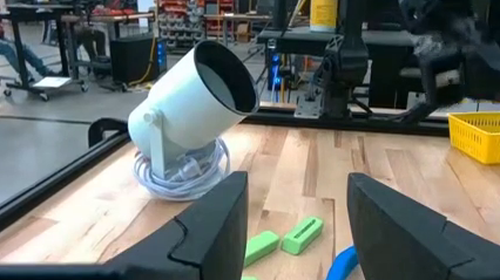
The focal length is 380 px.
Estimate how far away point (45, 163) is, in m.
2.108
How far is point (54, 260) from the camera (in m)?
0.300
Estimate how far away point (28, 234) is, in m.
0.326
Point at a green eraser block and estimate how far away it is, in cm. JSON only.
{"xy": [309, 229], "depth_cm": 31.5}
